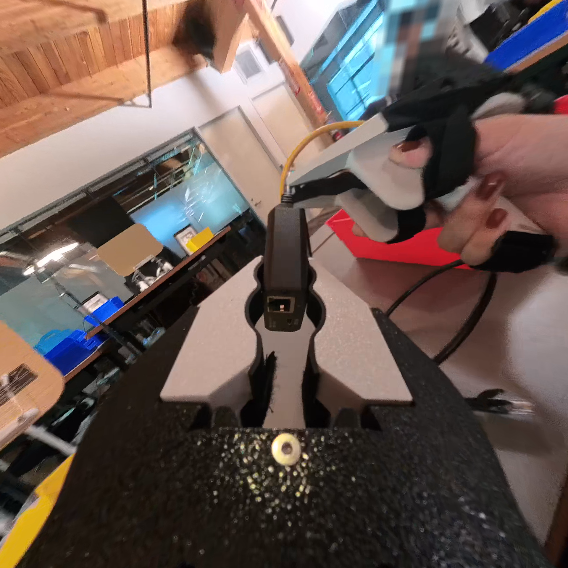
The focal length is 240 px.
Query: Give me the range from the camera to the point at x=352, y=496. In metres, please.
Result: Approximately 0.043 metres.
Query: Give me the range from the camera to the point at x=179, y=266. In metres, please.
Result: Approximately 1.716 metres.
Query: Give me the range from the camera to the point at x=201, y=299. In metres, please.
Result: Approximately 2.336 metres.
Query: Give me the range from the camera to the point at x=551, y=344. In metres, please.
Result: Approximately 0.185 metres.
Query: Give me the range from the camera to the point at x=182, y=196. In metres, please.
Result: Approximately 3.863 metres.
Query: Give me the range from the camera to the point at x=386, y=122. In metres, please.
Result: Approximately 0.136 metres.
